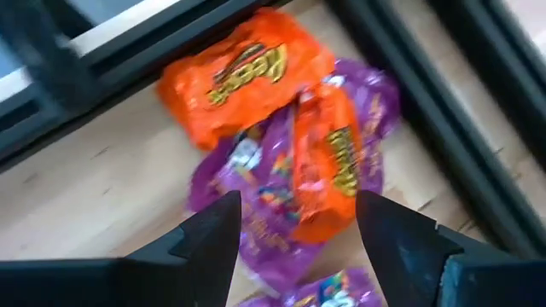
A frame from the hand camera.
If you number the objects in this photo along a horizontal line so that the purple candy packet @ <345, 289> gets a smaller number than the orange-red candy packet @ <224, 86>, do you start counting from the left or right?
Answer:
Right
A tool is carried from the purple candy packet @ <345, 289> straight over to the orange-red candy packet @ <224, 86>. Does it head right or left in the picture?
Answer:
Left
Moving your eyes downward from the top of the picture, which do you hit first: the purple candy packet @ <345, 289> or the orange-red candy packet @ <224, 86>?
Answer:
The orange-red candy packet
